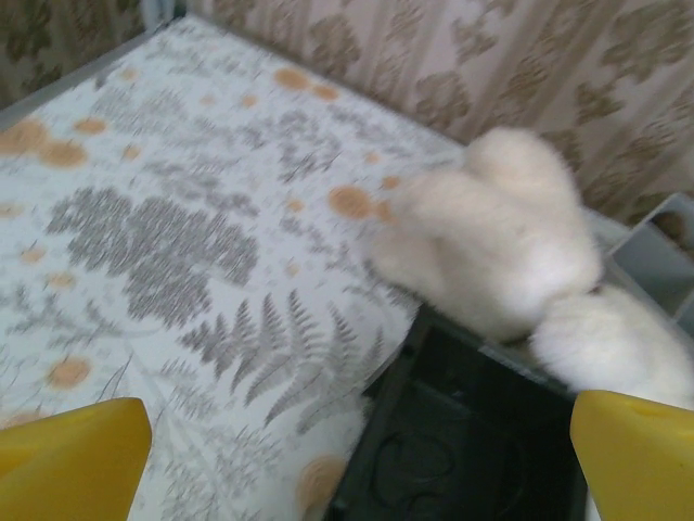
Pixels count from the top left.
The estimated depth of the fluffy white toy at column 488, row 243 from the camera is 264 millimeters.
In the photo, the fluffy white toy at column 488, row 243 is found to the right of the gripper.
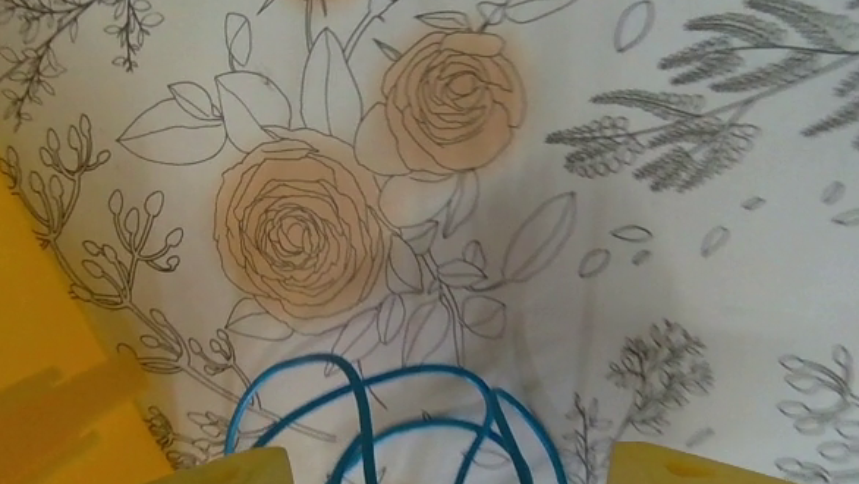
The estimated depth of the yellow bin at column 8, row 298 from the camera is 117 millimeters.
In the photo, the yellow bin at column 8, row 298 is found to the left of the gripper.
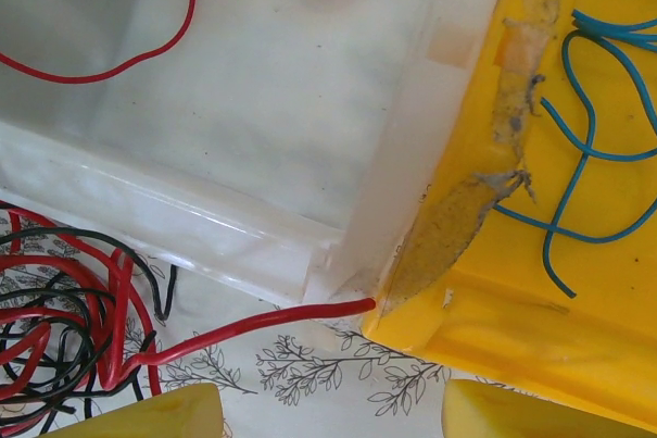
The estimated depth of the yellow bin at column 541, row 295 from the camera is 134 millimeters.
In the photo, the yellow bin at column 541, row 295 is found to the right of the gripper.
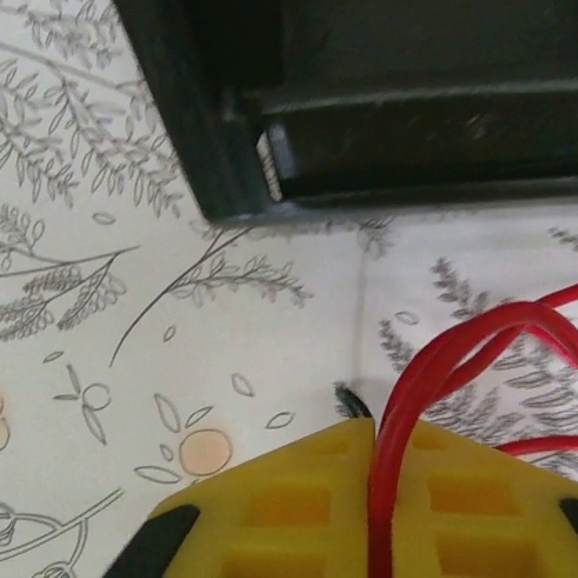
The estimated depth of the black bin at column 475, row 54 from the camera is 130 millimeters.
In the photo, the black bin at column 475, row 54 is found to the right of the gripper.
